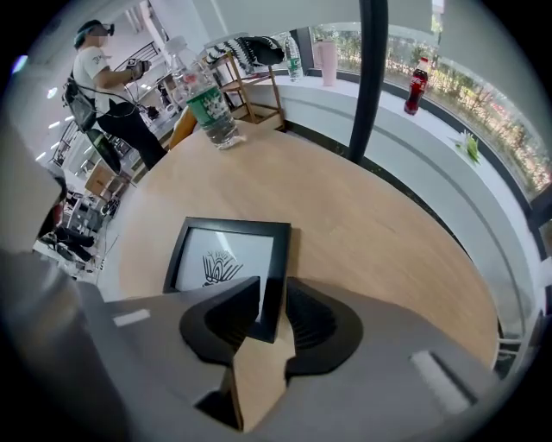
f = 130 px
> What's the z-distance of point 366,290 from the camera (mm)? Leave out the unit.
100
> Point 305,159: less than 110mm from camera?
no
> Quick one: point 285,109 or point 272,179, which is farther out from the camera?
point 285,109
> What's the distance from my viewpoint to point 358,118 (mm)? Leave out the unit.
237
